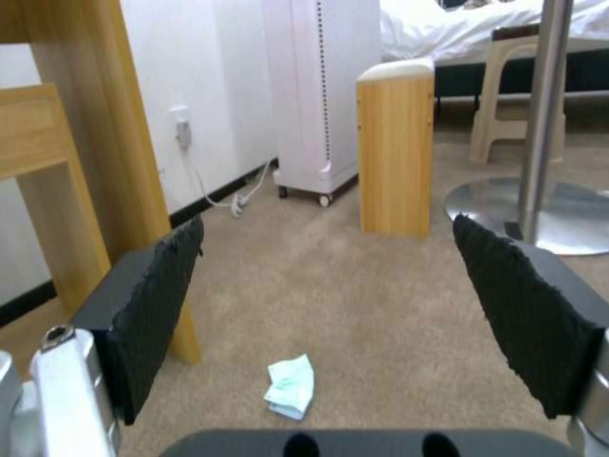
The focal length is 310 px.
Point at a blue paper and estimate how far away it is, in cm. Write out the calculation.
Location: (290, 385)
Edge pixels: (271, 383), (314, 388)
Size in the image = sqrt((314 - 271)^2 + (388 - 383)^2) = 43 px
True size ≈ 9.4 cm
Distance from the camera = focal length * true size / size in the image = 310 * 9.4 / 43 = 67.8 cm
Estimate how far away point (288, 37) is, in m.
1.202
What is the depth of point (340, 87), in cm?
129.1
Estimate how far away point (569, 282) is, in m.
0.081
